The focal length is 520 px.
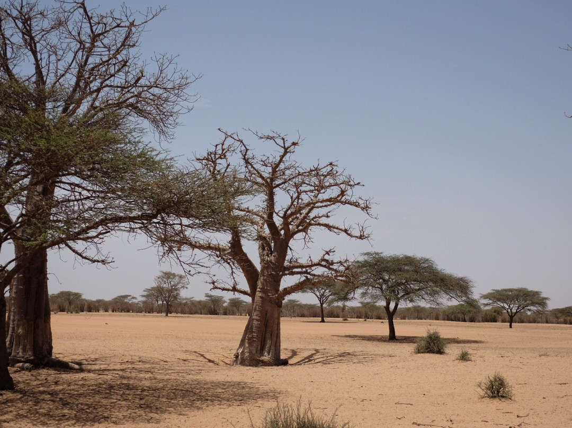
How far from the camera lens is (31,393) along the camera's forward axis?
855cm

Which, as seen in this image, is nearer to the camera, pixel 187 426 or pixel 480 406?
pixel 187 426

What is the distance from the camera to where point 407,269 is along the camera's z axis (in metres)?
30.1

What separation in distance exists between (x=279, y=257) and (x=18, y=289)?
7071mm

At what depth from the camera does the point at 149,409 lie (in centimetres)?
785

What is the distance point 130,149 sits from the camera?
8.35 meters

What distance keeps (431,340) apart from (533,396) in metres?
7.73

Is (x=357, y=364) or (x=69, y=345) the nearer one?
(x=357, y=364)

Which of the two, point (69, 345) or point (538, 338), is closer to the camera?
point (69, 345)

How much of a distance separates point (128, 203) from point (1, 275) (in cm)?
355

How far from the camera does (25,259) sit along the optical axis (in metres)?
8.64

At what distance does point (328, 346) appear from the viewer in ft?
73.7

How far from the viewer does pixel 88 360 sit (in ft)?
46.3

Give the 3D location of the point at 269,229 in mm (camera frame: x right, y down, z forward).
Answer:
(-496, 480, 16047)

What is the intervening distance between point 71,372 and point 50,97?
616 cm

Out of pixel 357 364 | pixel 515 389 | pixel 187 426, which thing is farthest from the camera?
pixel 357 364

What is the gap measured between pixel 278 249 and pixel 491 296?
4132cm

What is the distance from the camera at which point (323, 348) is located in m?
21.2

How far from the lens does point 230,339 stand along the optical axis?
24.7 metres

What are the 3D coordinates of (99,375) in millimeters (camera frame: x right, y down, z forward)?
(-3967, 3438, 11102)

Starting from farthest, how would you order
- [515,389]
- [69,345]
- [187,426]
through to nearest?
[69,345]
[515,389]
[187,426]

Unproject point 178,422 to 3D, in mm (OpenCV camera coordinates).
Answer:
(-1463, 2837, 7094)

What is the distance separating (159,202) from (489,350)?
16379 mm
